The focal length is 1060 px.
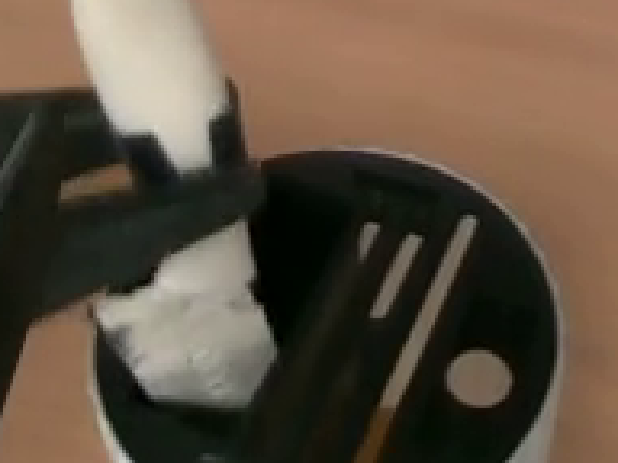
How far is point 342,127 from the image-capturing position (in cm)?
67.0

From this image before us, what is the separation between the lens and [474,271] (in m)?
0.340

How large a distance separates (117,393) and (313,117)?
0.384 meters

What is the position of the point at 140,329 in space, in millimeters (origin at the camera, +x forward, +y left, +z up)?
(315, 49, -29)

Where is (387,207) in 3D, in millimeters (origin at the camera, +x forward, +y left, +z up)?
(356, -27, 8)

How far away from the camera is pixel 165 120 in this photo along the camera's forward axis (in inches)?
11.54

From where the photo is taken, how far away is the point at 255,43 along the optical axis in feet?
2.384

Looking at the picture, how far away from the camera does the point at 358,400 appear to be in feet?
1.054

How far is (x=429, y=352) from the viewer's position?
327mm

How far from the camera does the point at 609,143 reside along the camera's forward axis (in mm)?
639

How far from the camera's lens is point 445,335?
33.0 cm

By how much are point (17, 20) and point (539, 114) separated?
0.395 meters

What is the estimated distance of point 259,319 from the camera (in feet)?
1.096

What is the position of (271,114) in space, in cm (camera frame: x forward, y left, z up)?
(69.1, 2.4, 7.8)

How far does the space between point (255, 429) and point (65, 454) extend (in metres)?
0.256
